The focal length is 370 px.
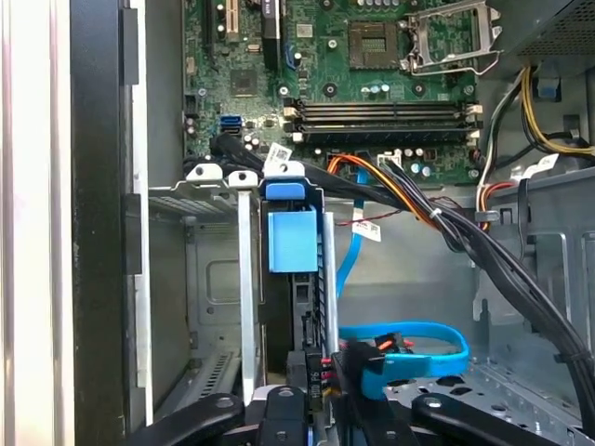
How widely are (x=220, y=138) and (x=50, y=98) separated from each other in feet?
0.58

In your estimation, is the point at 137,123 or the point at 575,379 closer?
the point at 137,123

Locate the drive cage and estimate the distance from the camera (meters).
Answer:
[215, 280], 0.309 meters

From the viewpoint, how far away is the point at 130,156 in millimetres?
145

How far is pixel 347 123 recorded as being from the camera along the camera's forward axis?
0.982 ft

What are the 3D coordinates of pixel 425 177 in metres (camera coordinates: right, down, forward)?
(0.107, -0.042, 0.303)

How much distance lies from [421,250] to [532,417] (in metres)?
0.15

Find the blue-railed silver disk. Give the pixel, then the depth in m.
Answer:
[293,252], 0.158 m

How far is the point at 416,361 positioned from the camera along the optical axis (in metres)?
0.12

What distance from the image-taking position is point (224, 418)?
97 millimetres

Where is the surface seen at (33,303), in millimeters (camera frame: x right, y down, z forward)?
(-219, 63, 304)

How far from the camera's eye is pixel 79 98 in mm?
140

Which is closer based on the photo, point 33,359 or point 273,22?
point 273,22

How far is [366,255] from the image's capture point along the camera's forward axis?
0.32 metres

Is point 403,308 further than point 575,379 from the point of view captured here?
Yes

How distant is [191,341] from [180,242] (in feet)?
0.27

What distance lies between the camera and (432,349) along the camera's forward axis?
1.043 feet

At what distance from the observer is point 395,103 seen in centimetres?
30.1

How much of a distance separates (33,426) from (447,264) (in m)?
0.37
